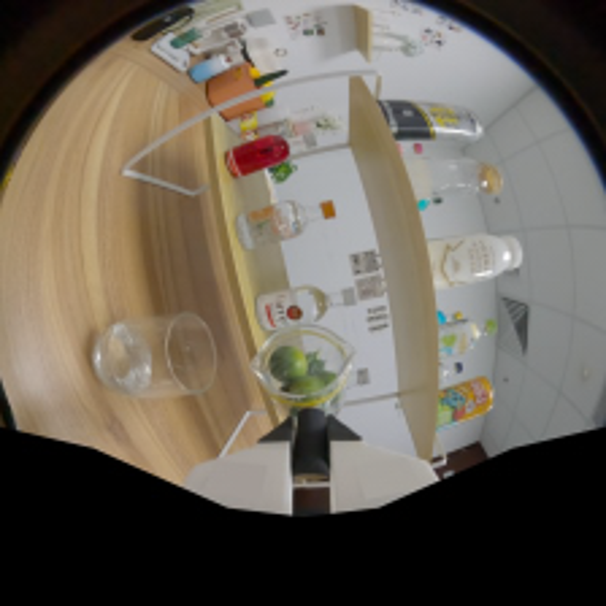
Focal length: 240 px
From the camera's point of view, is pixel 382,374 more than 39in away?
yep

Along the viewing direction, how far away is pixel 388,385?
About 209.9cm.

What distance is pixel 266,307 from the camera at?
I'd say 22.9cm.

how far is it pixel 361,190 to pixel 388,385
Approximately 182.1cm.

